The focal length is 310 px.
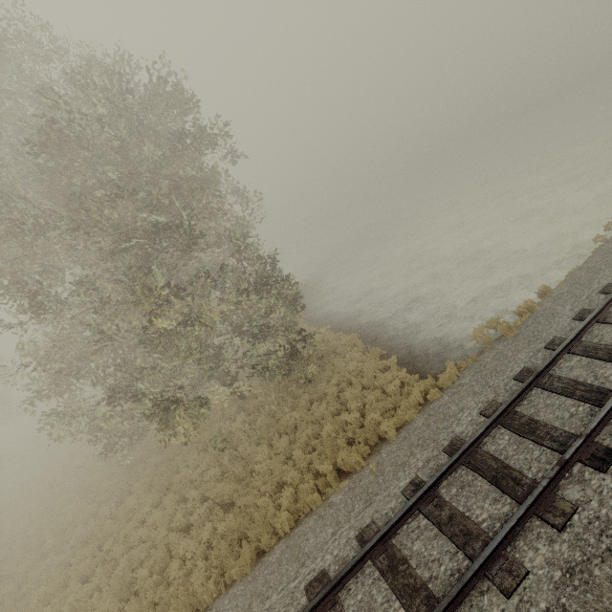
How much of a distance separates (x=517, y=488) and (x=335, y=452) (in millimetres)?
4915

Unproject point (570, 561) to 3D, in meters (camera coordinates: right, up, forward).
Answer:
(4.14, -4.00, 4.79)

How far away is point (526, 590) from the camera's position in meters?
4.74

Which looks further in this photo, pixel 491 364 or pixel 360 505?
pixel 491 364

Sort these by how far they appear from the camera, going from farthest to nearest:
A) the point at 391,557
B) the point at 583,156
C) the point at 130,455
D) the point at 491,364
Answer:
1. the point at 583,156
2. the point at 130,455
3. the point at 491,364
4. the point at 391,557

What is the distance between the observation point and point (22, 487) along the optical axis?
2067cm

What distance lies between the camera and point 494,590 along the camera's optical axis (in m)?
4.91

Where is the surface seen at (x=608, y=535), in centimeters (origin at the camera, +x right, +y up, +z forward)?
(481, -364, 486)

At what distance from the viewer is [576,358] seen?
776 centimetres

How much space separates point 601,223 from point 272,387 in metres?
17.8

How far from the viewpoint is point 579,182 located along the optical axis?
20375 mm

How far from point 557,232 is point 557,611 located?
55.7ft

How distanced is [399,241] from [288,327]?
18.4 metres

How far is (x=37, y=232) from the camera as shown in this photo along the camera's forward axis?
29.3 ft

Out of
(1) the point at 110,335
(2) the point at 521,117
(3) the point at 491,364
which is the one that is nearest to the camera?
(3) the point at 491,364

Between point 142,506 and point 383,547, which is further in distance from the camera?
point 142,506

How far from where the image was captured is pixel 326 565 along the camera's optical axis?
21.3 feet

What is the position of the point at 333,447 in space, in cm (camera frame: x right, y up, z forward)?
(87, -452, 981)

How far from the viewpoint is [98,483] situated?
15.3 m

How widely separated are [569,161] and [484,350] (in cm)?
2530
